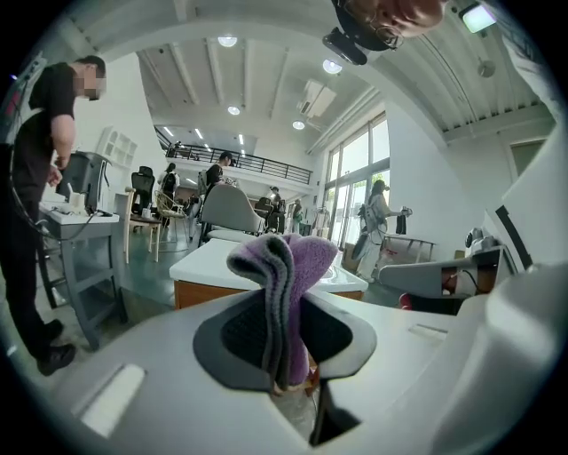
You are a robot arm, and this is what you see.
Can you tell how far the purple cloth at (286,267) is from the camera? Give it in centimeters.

8.2 centimeters.

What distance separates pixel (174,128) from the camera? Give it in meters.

4.084 meters.

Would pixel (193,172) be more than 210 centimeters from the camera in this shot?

Yes.

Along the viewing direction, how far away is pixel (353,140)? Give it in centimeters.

442.5 centimeters.

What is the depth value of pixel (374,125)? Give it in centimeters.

338.3 centimeters.

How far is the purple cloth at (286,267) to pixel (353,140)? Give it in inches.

241.3 inches.

